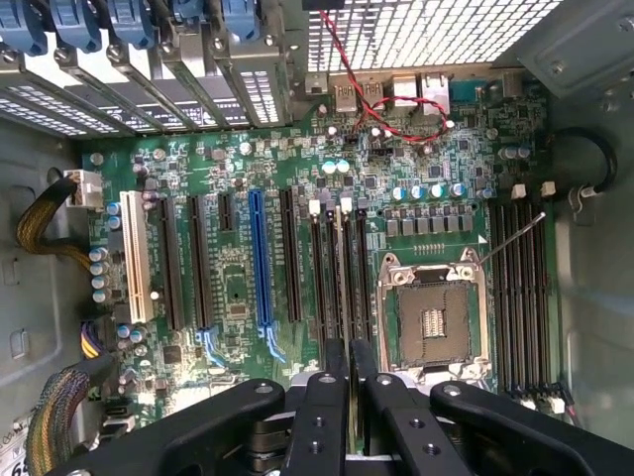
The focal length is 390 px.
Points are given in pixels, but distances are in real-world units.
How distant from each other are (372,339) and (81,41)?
0.23 m

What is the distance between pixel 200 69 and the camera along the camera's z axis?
0.17 m

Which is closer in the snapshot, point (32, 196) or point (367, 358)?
point (367, 358)

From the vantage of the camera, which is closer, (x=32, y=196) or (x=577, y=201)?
(x=32, y=196)

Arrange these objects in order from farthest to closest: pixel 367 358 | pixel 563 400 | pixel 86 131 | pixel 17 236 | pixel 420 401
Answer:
pixel 563 400 → pixel 86 131 → pixel 17 236 → pixel 367 358 → pixel 420 401

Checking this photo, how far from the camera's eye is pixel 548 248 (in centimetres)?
27.8

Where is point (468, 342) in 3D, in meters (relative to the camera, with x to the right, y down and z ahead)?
(0.108, 0.071, 0.275)

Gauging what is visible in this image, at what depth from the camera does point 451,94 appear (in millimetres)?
262

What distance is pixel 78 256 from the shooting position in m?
0.26

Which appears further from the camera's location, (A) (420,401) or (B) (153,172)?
(B) (153,172)

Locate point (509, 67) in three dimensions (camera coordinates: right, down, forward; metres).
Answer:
(0.121, -0.109, 0.241)

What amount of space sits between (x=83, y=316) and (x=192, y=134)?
14.4 centimetres

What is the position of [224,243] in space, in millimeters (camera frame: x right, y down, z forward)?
(-63, 1, 270)

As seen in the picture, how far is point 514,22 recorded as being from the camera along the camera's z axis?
0.18 metres

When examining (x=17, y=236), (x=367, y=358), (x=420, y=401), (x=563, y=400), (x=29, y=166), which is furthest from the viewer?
(x=563, y=400)

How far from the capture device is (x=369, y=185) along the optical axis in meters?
0.27

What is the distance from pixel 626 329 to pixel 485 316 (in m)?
0.08

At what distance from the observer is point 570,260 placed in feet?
0.88

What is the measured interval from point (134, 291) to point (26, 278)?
0.192 ft

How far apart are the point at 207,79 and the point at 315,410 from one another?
15.3cm

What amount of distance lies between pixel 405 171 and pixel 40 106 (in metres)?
0.22

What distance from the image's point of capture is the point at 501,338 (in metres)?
0.27

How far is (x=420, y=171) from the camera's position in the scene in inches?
10.69
